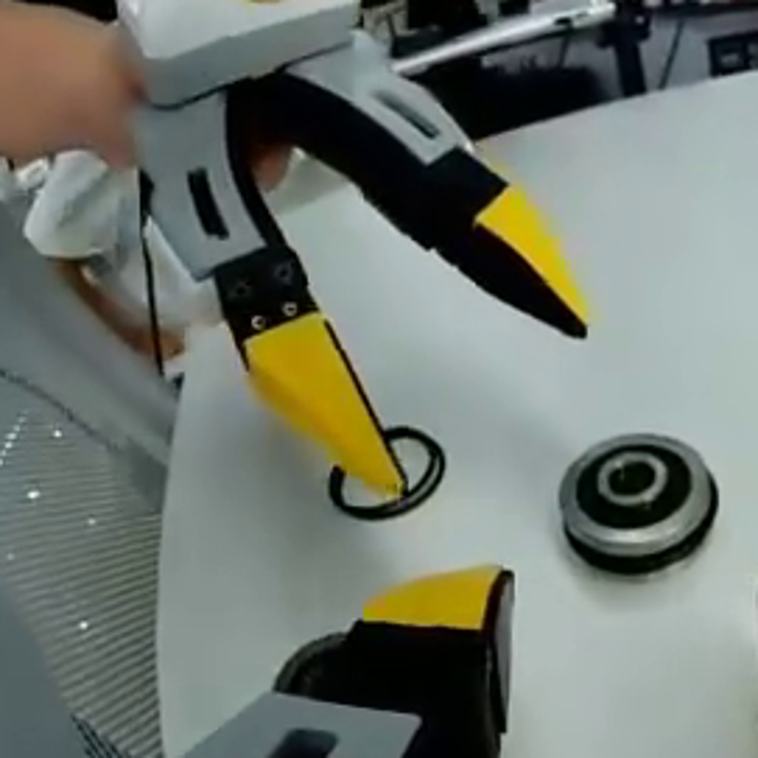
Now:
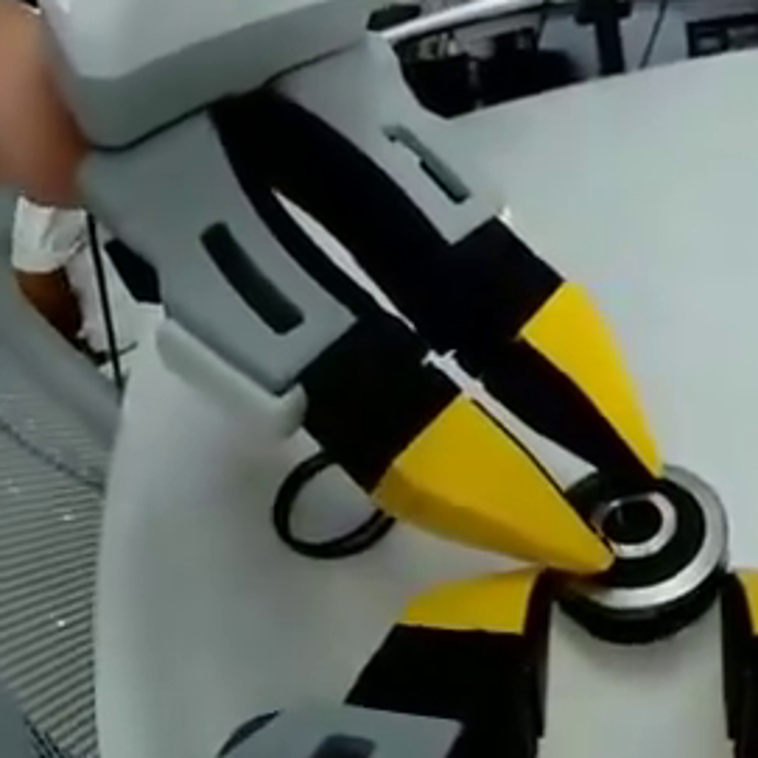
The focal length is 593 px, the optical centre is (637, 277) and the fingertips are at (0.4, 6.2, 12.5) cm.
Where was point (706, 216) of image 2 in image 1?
[716, 226]
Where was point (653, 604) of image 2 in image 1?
[645, 542]
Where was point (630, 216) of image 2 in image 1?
[646, 226]
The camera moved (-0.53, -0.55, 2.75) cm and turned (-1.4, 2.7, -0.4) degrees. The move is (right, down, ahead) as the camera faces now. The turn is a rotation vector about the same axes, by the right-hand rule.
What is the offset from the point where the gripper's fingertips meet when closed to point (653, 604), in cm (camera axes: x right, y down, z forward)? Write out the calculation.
Same point in image 1: (645, 542)
Lens distortion: too large to triangulate
Depth ≈ 10.4 cm
Right of the camera ≈ 0.3 cm
Down from the camera ≈ 6.4 cm
From the fingertips = (right, down, depth) − fingertips = (0.3, 6.4, 10.4) − (0.4, 6.2, 12.5) = (-0.1, 0.2, -2.1) cm
Would closing now pinch that exact spot? yes
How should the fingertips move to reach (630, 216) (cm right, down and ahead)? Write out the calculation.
Same point in image 1: (646, 226)
Lens distortion: too large to triangulate
Depth ≈ 29.5 cm
Right of the camera = (x − centre x) × depth ÷ focal length = (630 − 637) × 29.5 ÷ 593 = -0.3 cm
Down from the camera = (y − centre y) × depth ÷ focal length = (216 − 277) × 29.5 ÷ 593 = -3.0 cm
From the fingertips = (right, down, depth) − fingertips = (-0.3, -3.0, 29.5) − (0.4, 6.2, 12.5) = (-0.7, -9.2, 17.0) cm
Would closing now pinch that exact spot? no
